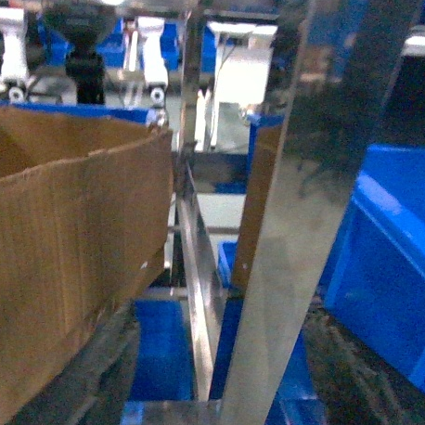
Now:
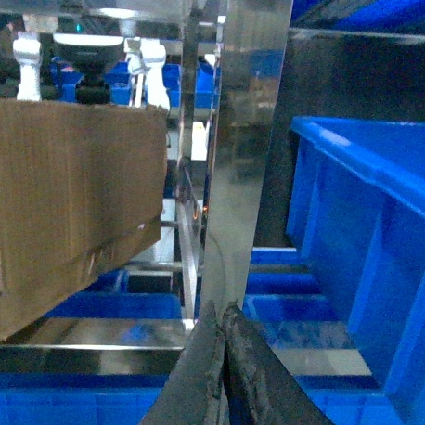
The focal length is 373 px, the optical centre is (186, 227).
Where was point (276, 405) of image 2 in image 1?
on the gripper
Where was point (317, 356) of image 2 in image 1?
out of view
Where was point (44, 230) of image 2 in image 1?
[32, 319]
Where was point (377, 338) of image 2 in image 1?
out of view
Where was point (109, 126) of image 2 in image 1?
[106, 173]
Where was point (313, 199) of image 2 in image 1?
[341, 247]
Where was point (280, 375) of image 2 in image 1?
on the gripper
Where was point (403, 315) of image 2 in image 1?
out of view
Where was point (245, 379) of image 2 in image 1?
on the gripper
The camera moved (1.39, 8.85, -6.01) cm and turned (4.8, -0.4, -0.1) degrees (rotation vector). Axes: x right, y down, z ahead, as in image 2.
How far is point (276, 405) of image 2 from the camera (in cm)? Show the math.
Same point in image 1: it moves with the camera, so can't triangulate
Depth ≈ 6.5 cm
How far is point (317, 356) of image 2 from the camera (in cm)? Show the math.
Same point in image 1: out of view, so can't triangulate
Depth ≈ 35.4 cm
